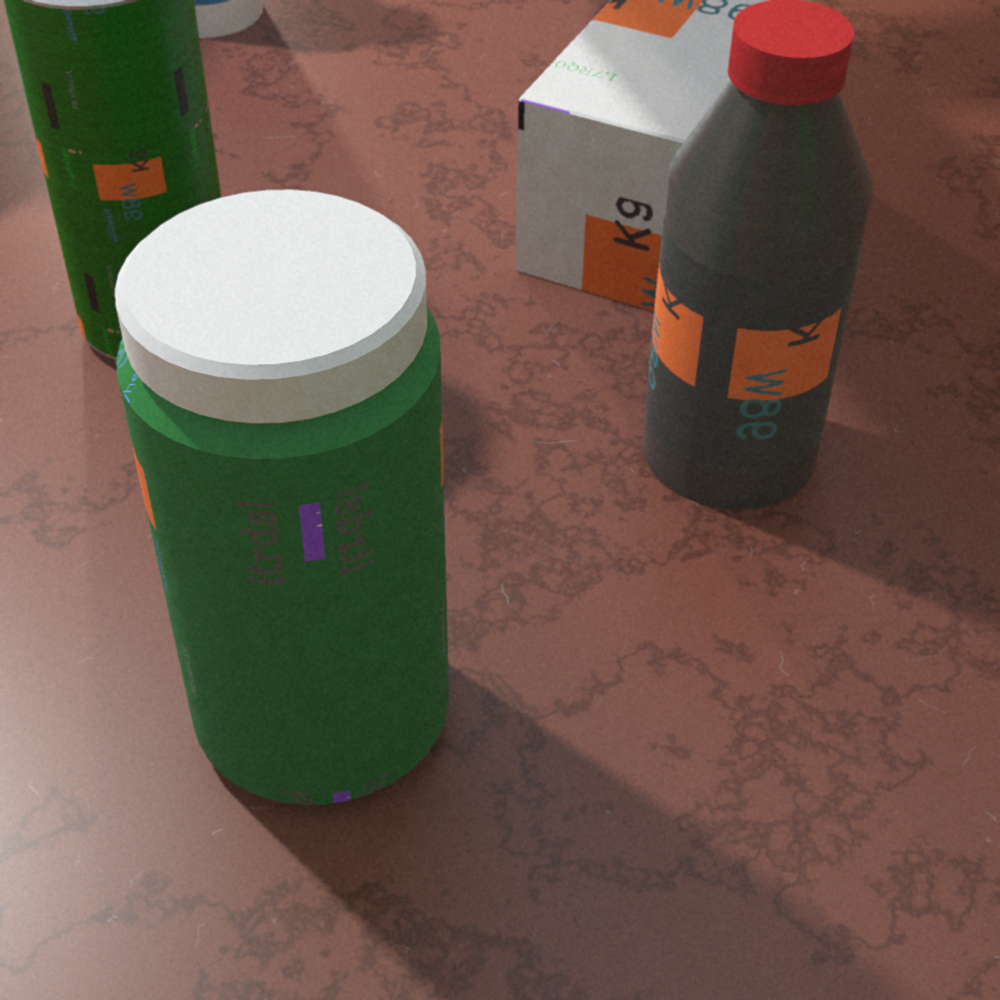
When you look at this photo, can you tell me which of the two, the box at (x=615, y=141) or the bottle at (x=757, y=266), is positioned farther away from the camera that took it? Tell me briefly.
The box lies farther out.
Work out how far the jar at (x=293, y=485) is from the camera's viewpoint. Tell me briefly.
308 millimetres, roughly.
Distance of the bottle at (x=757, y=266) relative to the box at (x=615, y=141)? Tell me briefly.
About 111 millimetres apart.
